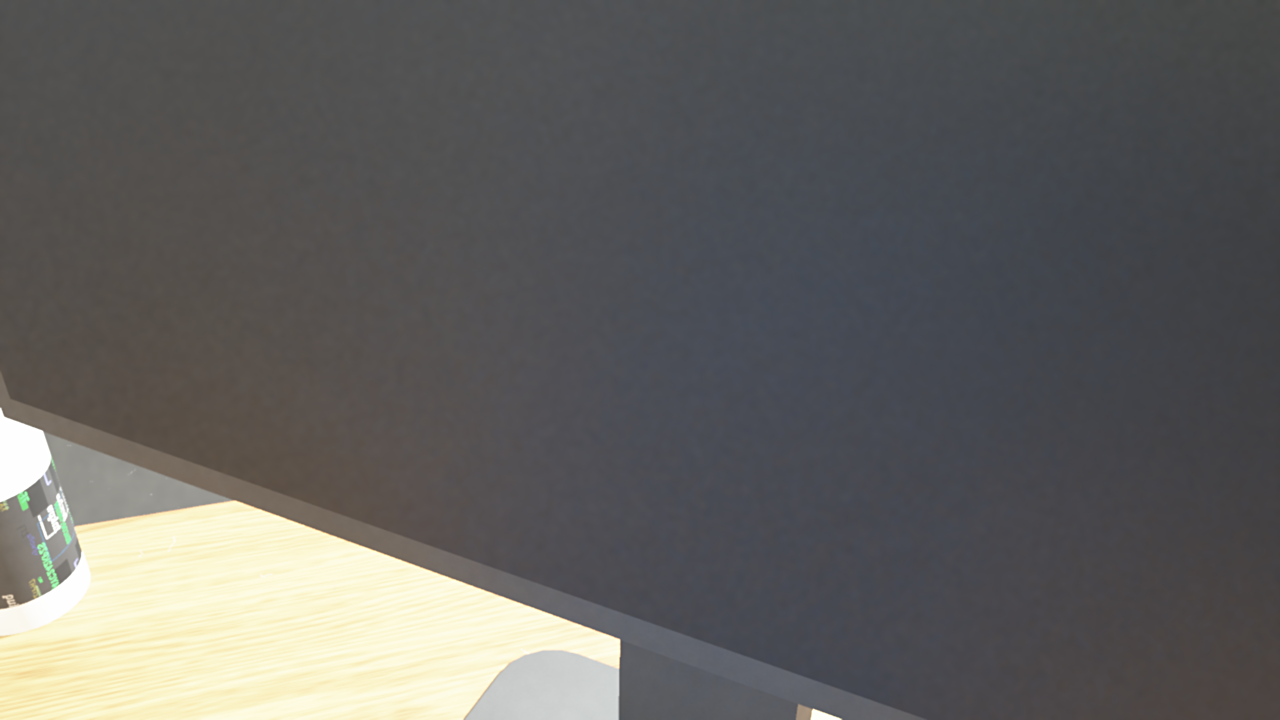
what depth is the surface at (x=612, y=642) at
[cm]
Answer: 45.1 centimeters from the camera.
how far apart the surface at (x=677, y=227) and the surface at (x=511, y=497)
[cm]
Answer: Somewhere around 9.9 centimeters.
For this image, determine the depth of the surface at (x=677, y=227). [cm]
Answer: Roughly 21.5 centimeters from the viewpoint.
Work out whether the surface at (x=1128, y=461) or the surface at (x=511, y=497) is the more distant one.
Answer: I'd go with the surface at (x=511, y=497).
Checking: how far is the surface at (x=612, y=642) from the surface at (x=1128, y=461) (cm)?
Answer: Close to 29.7 centimeters.
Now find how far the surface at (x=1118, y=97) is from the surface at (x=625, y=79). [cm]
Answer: Roughly 9.1 centimeters in a straight line.
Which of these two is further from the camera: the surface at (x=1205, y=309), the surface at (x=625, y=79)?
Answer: The more distant is the surface at (x=625, y=79).
